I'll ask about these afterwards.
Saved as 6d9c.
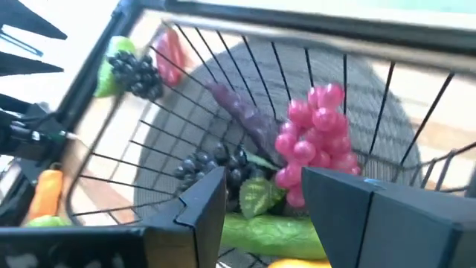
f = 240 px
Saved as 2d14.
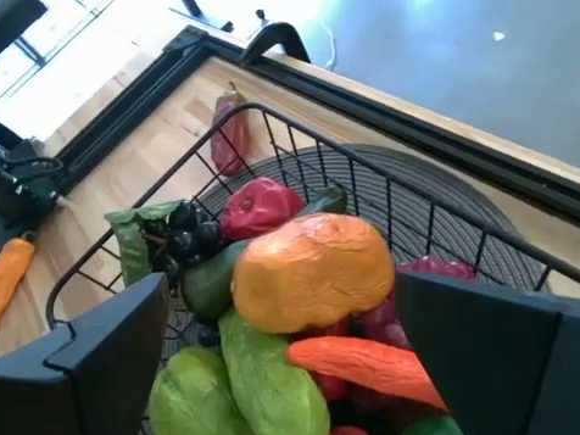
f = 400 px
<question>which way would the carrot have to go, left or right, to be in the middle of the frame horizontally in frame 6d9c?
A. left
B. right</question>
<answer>B</answer>
